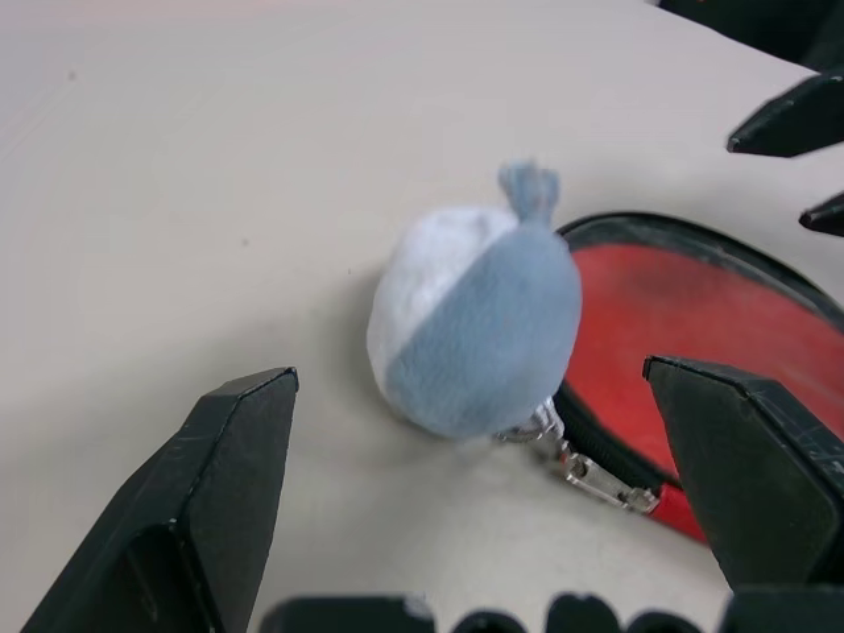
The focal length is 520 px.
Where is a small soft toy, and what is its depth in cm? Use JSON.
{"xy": [476, 317], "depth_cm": 14.5}
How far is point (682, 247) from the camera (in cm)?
27.2
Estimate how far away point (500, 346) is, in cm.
14.7
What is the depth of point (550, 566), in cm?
16.5
